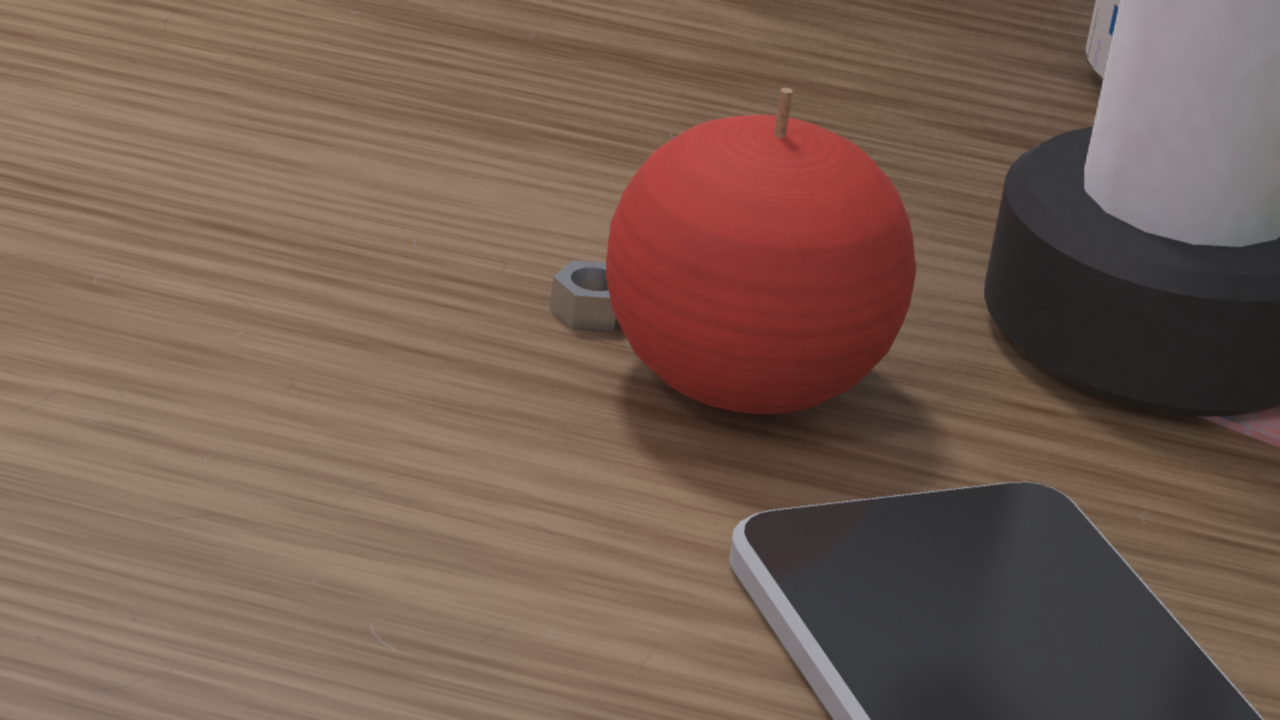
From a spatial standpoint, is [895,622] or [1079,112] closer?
[895,622]

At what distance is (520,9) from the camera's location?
0.760 meters

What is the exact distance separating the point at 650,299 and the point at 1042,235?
9.5 centimetres

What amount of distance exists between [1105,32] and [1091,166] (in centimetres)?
14.2

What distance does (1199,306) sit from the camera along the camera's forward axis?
587mm

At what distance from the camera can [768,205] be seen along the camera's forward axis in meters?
0.553

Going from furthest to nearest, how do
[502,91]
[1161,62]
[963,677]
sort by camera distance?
[502,91]
[1161,62]
[963,677]

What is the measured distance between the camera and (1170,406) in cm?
59.9

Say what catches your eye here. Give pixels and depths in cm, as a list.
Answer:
- nut (583, 297): 60.7 cm

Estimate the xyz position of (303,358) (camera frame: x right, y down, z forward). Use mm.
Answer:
(-71, 0, 587)

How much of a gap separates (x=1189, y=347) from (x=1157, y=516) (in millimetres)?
42

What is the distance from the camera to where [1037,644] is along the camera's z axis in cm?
51.2

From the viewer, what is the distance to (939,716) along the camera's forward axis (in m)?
0.490

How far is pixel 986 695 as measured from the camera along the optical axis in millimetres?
497

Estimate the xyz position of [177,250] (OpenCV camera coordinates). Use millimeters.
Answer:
(-103, -24, 622)

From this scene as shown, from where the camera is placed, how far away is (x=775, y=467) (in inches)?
22.47

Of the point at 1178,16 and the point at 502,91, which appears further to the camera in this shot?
the point at 502,91

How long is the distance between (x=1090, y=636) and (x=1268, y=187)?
0.421ft
